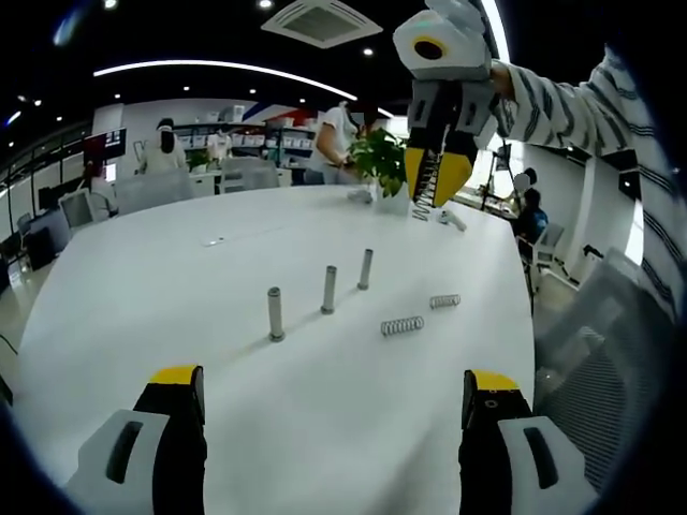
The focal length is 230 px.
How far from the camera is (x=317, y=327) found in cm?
24.5

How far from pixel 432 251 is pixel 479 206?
3267 mm

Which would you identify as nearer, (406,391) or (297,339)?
(406,391)

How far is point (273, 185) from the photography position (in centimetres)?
242.8

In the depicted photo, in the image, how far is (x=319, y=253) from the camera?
425mm

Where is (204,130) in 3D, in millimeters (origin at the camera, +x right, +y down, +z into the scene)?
(-3248, -3362, 4097)

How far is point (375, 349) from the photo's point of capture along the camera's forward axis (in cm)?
22.3

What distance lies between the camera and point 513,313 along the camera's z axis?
11.65 inches

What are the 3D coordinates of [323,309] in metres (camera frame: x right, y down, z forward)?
(-0.017, 0.050, 0.268)

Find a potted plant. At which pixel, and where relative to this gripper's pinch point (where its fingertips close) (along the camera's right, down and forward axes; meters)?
(378,160), offset (0.145, -0.451, 0.639)

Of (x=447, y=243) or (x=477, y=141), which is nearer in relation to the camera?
(x=477, y=141)

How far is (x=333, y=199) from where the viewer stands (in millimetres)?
994

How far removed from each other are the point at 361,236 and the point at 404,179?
388 mm

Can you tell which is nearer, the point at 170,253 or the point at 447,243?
the point at 170,253

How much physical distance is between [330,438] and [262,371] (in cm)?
8.5

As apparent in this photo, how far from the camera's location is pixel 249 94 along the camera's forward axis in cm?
439.6

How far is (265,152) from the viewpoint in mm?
4134

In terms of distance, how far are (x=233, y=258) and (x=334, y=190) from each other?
101.3 centimetres
